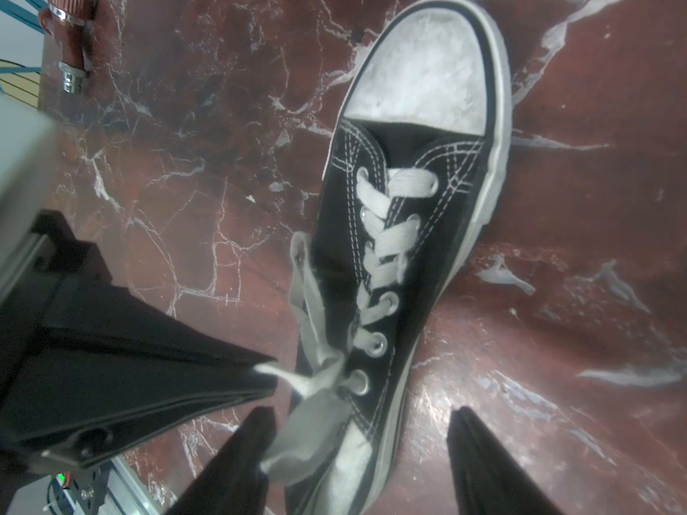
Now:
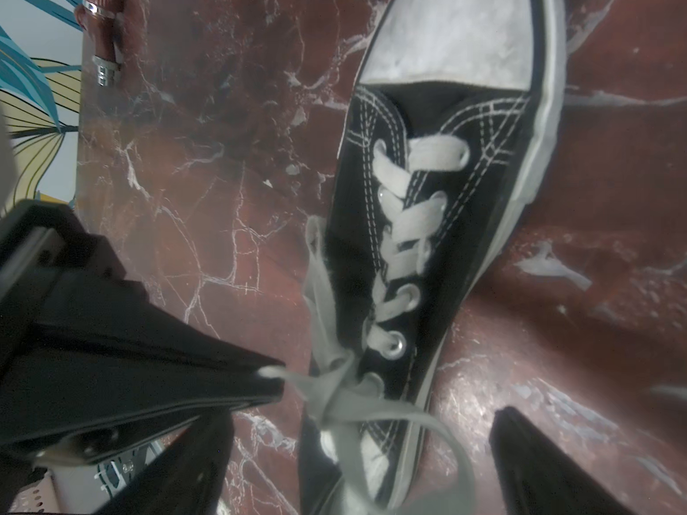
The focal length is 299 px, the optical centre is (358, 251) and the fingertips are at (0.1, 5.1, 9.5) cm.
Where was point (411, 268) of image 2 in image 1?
[392, 278]
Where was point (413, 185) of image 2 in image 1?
[393, 208]
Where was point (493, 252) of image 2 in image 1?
[457, 264]
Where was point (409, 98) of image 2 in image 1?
[388, 134]
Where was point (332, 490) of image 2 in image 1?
[319, 481]
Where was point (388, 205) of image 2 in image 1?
[370, 224]
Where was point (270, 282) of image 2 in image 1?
[252, 293]
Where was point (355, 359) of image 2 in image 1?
[344, 358]
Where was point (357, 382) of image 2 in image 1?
[345, 379]
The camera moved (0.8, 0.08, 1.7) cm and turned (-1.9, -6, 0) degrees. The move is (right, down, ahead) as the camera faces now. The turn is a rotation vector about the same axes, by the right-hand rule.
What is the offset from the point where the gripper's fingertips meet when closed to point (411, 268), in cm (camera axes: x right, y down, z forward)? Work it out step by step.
Match in image 1: (392, 278)
Lens distortion: small
Without the rotation = (392, 278) rotated by (1.9, 6, 0) degrees = (424, 268)
Shift in x = 424 − 411 = 13 px
Pixels from centre = 424 − 358 = 66 px
Depth = (focal length × move right − pixels from centre × move ahead) ÷ shift = (299 × 0.8 − 66 × 1.7) ÷ 13 = (239.2 − 112.2) ÷ 13 = 127 ÷ 13 = 9.8 cm
Right of the camera = (x − centre x) × depth ÷ focal length = (411 − 358) × 9.8 ÷ 299 = 1.7 cm
Down from the camera = (y − centre y) × depth ÷ focal length = (268 − 251) × 9.8 ÷ 299 = 0.6 cm
From the fingertips = (right, down, depth) − fingertips = (1.7, 0.6, 9.8) − (0.1, 5.1, 9.5) = (1.6, -4.5, 0.3) cm
Between the fingers? no
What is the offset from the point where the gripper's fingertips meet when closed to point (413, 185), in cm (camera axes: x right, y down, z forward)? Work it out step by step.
Match in image 1: (393, 208)
Lens distortion: small, but non-square pixels can throw off triangulation
Depth ≈ 10.4 cm
Right of the camera ≈ 1.9 cm
Down from the camera ≈ -2.1 cm
From the fingertips = (right, down, depth) − fingertips = (1.9, -2.1, 10.4) − (0.1, 5.1, 9.5) = (1.8, -7.2, 0.9) cm
Between the fingers? no
